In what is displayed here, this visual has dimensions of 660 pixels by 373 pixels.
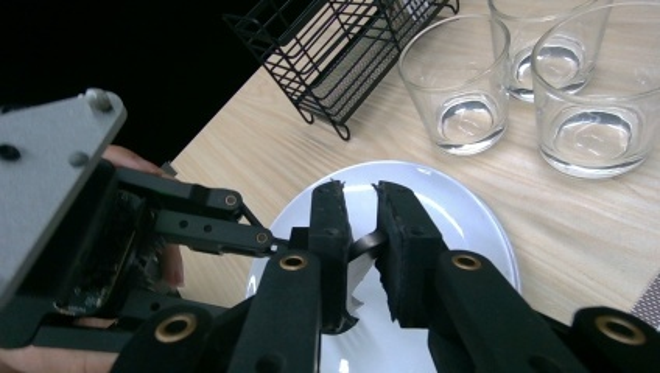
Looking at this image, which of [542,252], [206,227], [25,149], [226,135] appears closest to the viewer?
[25,149]

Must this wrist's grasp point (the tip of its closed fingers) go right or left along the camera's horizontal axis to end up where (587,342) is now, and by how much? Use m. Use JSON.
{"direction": "right", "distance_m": 0.032}

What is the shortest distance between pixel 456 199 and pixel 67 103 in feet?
0.743

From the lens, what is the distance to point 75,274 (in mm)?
101

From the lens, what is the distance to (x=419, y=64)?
0.867 feet

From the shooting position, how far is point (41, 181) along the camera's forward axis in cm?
8.3

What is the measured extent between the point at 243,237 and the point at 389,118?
235 millimetres

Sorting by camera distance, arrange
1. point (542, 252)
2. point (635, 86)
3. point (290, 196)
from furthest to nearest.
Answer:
point (290, 196) → point (635, 86) → point (542, 252)

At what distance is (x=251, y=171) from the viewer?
1.310 ft

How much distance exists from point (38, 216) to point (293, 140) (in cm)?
32.0

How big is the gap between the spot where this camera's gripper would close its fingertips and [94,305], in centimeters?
9.8

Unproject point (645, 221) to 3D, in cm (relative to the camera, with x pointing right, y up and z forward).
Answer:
(19.1, -2.1, 20.3)

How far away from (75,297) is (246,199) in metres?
0.261

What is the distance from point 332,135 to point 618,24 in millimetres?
242

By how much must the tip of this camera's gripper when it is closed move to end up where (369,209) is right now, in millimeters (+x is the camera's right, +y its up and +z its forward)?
(25, -13, 174)

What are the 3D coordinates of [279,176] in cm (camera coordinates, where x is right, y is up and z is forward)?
(-5.5, 1.1, 37.3)

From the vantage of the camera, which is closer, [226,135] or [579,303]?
[579,303]

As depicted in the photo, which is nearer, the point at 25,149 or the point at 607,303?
the point at 25,149

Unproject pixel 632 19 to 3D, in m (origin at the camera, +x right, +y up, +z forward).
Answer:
(0.189, 0.104, 0.210)

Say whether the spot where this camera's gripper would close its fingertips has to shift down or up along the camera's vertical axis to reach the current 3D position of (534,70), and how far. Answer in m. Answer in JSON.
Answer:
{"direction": "up", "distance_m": 0.073}

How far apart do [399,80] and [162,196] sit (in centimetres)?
28.9

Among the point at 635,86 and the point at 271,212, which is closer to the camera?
the point at 635,86

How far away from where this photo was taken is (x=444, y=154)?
29.1cm

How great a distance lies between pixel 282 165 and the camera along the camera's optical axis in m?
0.380

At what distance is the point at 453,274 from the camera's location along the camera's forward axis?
6.7 centimetres

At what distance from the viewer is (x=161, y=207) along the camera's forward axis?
14.6 cm

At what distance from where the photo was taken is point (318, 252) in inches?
2.97
